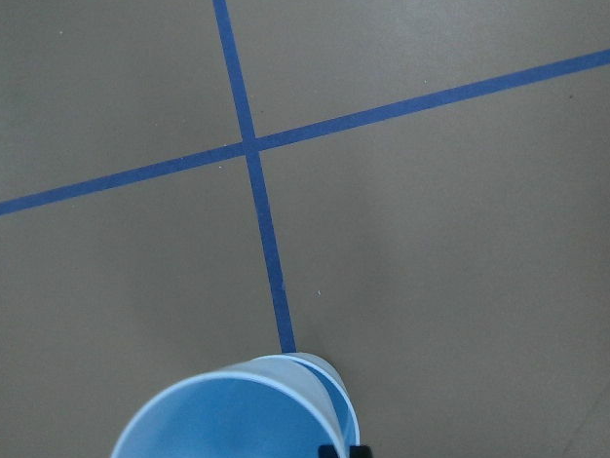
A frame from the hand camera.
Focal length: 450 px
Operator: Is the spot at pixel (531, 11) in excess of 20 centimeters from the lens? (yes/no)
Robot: Yes
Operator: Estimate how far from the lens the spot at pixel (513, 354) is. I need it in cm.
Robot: 28.3
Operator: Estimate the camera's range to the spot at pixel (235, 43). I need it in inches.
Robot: 13.2
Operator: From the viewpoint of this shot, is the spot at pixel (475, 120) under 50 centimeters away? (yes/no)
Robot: Yes
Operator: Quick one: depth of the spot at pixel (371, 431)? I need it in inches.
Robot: 11.4
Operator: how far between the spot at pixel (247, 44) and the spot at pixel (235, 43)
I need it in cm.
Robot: 1.0
